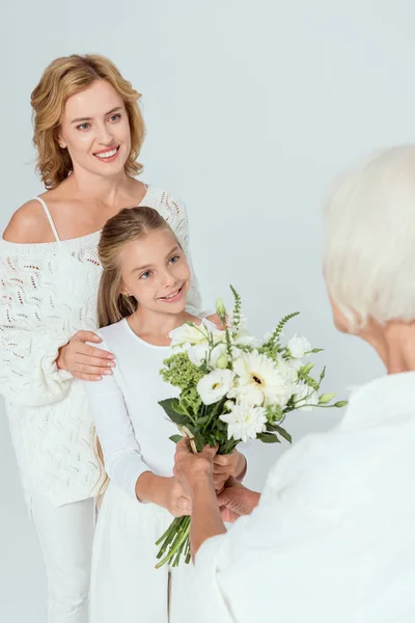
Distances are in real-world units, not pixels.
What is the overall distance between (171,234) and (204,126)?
2339 mm

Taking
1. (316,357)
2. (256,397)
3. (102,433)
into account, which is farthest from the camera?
(316,357)

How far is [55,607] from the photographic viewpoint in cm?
284

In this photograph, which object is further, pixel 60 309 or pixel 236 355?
pixel 60 309

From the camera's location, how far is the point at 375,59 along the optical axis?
15.9 ft

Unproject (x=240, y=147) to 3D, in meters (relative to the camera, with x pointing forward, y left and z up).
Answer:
(4.76, -0.16, 0.80)

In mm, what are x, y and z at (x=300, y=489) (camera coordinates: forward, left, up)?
(1504, -144, -275)

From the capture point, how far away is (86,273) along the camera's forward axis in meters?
2.68

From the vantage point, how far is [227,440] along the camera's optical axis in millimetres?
2141

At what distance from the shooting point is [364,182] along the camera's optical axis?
159 centimetres

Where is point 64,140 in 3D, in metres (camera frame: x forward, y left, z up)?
(2.71, 0.40, 0.48)

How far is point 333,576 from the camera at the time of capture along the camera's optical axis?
148cm

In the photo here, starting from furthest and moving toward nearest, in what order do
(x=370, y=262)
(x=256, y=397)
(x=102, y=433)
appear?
(x=102, y=433), (x=256, y=397), (x=370, y=262)

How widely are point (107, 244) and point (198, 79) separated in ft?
8.04

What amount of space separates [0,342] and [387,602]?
4.88ft

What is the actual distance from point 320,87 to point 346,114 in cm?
19

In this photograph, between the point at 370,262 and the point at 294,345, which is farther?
the point at 294,345

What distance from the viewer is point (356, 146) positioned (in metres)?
4.79

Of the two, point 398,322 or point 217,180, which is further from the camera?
point 217,180

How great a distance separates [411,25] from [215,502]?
141 inches

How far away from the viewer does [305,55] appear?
482 centimetres

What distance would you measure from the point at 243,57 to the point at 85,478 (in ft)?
9.01

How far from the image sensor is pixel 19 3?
464cm
